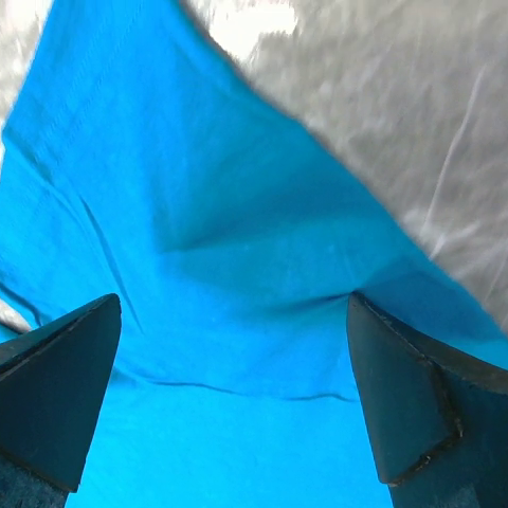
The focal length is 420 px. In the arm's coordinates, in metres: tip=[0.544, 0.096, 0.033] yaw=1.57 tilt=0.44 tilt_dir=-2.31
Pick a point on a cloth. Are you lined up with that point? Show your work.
Cloth: at (157, 185)
Going straight down, the gripper lands at: (244, 281)
Gap right in the picture ≈ -0.031 m
Gap up in the picture ≈ 0.037 m
Picture right, in the arm's axes = (cos(yaw), sin(yaw)) = (cos(1.57), sin(1.57)) = (0.001, 1.000)
Picture up, in the arm's axes = (-sin(yaw), cos(yaw)) = (-1.000, 0.001)
Move = gap right × picture right + gap up × picture up = -0.031 × (0.001, 1.000) + 0.037 × (-1.000, 0.001) = (-0.037, -0.031) m
Target = tip + move = (0.544, 0.096) + (-0.037, -0.031) = (0.507, 0.065) m
Length of the move = √((-0.037)² + (-0.031)²) = 0.048 m
Lined up (within 0.02 m)? 0.048 ≥ 0.02, so no
